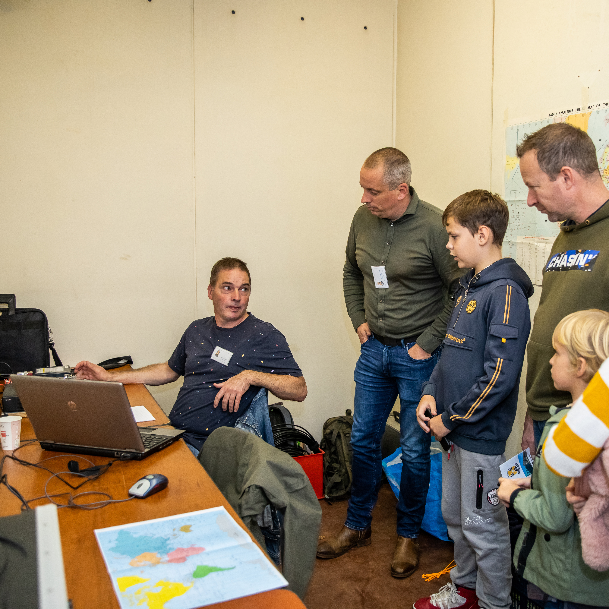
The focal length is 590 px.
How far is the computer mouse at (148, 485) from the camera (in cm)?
146.3
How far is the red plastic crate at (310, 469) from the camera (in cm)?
317.4
